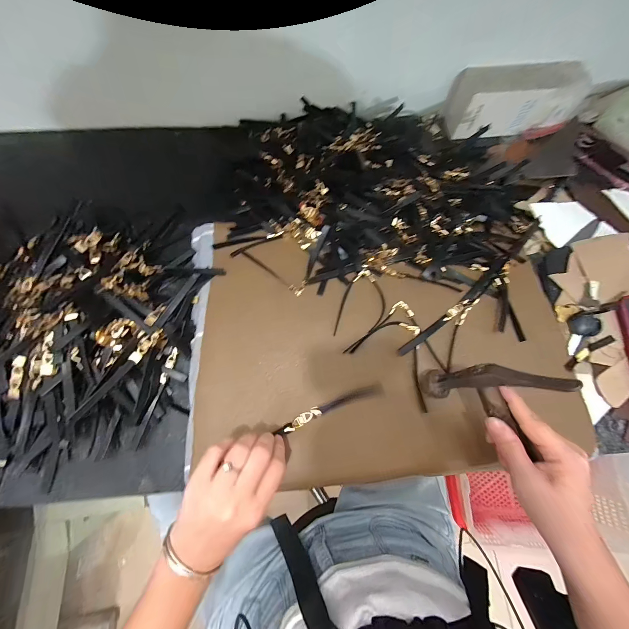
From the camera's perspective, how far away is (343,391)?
347 mm

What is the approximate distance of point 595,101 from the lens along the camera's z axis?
0.522 meters

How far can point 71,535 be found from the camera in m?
0.746

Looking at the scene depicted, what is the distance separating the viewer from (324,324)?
1.249ft

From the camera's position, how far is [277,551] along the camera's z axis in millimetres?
432

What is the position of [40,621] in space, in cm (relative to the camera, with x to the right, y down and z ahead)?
(-73.3, 82.1, 73.0)

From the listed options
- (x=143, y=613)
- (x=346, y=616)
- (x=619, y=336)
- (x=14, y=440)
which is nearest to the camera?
(x=143, y=613)

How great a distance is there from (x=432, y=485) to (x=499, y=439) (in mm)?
261

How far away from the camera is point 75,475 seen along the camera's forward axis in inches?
13.39

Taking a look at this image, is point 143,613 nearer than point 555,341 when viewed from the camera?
Yes

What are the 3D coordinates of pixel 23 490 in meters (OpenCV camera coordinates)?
(-0.351, 0.212, 0.330)

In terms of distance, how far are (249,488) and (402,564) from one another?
0.246 metres

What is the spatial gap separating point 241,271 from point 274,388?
0.175 m

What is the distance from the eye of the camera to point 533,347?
0.367m

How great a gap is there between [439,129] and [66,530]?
52.63 inches

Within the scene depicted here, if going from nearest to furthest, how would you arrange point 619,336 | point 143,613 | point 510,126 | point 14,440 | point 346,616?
point 143,613 → point 346,616 → point 14,440 → point 619,336 → point 510,126

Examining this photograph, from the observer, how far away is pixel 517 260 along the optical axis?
0.406m

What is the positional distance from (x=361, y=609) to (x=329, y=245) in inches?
16.81

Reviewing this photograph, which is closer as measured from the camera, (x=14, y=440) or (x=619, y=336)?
(x=14, y=440)

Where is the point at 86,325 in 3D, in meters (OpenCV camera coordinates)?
(-0.281, 0.014, 0.335)

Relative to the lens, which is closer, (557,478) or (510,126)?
(557,478)

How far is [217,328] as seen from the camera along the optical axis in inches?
14.74

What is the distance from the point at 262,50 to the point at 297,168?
0.196 meters
